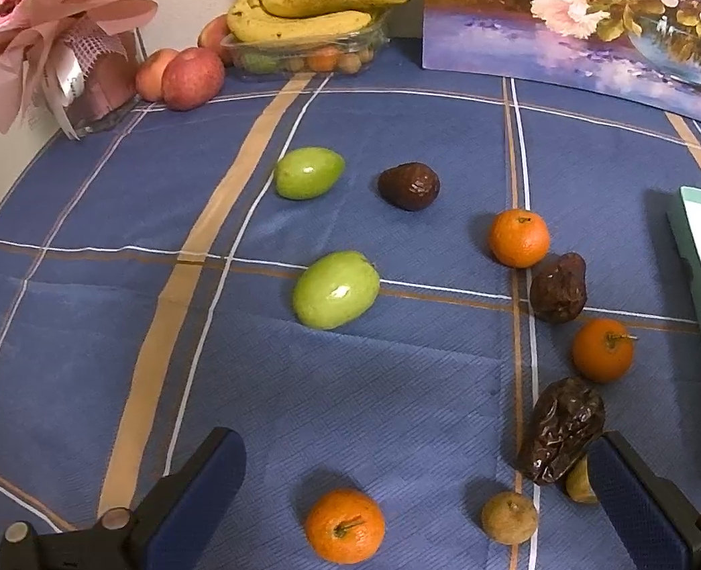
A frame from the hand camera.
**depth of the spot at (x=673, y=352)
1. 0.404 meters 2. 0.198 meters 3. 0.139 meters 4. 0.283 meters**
2

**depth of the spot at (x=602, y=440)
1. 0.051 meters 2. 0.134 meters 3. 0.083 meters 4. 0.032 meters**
3

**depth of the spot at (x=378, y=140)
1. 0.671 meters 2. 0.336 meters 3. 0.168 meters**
2

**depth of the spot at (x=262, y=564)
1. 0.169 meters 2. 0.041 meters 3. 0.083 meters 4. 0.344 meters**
1

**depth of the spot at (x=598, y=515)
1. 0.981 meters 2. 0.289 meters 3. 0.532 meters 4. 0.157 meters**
4

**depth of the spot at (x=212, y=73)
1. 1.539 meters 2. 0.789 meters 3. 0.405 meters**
3

